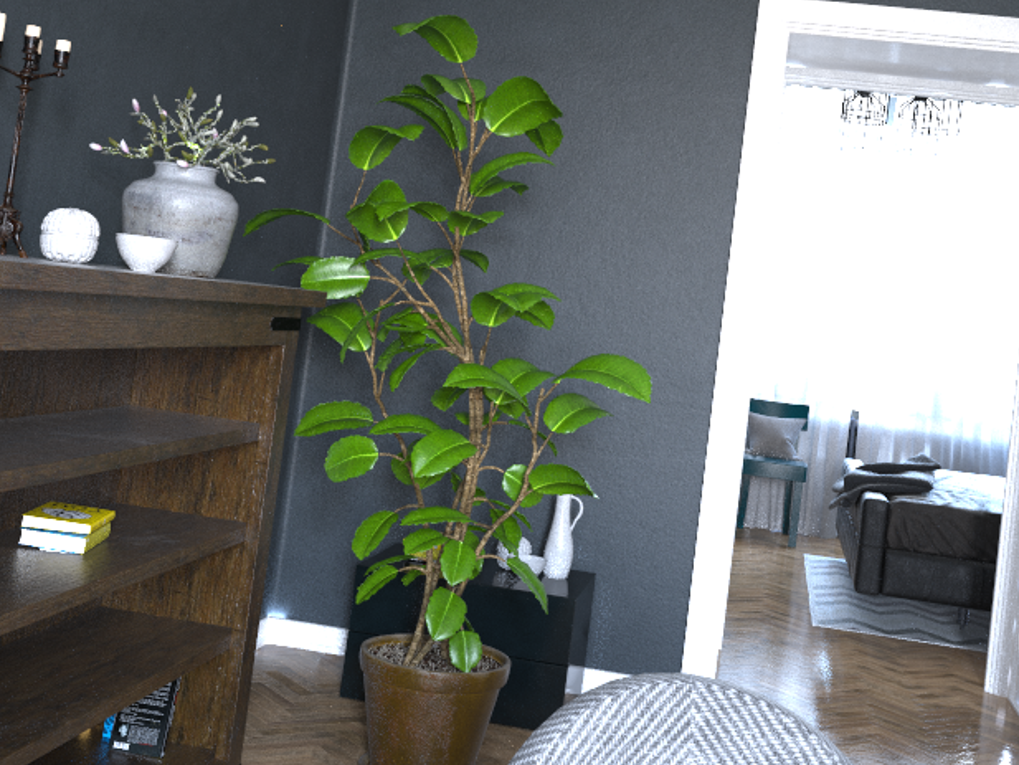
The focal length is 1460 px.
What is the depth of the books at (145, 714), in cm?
335.3
